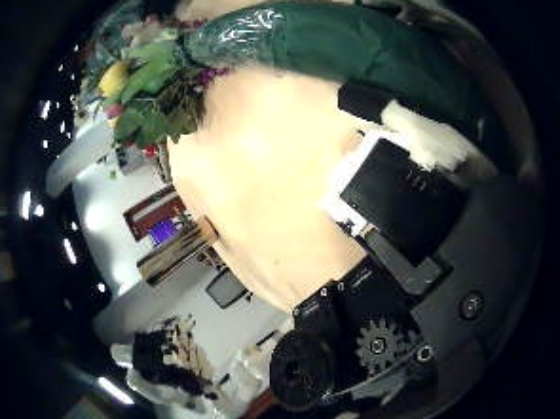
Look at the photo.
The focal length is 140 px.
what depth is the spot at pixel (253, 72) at About 10 cm
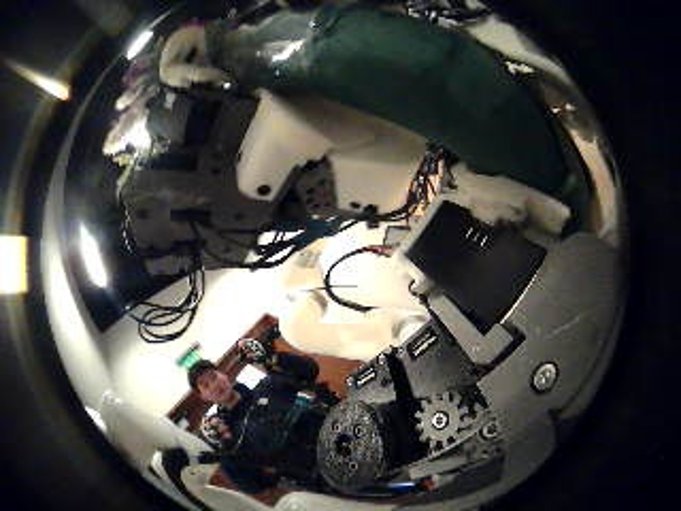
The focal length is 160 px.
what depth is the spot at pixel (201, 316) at About 150 cm
